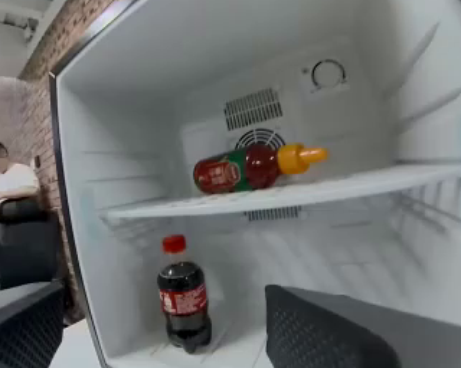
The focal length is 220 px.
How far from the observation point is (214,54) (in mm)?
262

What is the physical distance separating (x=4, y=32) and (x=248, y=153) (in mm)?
2657

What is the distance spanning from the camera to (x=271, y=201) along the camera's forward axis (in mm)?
171

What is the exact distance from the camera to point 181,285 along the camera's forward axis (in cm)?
24.6

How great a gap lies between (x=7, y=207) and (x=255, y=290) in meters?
1.630

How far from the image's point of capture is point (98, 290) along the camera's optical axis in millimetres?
233

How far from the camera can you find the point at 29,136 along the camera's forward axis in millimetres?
1344

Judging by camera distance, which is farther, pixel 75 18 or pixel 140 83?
pixel 75 18

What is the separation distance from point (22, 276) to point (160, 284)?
151.3 centimetres

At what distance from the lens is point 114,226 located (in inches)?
10.66

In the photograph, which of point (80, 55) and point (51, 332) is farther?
point (80, 55)

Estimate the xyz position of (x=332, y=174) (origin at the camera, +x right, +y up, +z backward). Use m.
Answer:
(0.141, 0.012, -0.307)

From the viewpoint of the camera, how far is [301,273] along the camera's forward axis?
1.116ft

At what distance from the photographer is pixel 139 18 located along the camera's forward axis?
0.546 ft

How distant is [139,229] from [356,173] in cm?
32.0

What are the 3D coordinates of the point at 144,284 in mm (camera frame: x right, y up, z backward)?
(-126, -160, -305)

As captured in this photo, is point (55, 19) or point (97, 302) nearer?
point (97, 302)
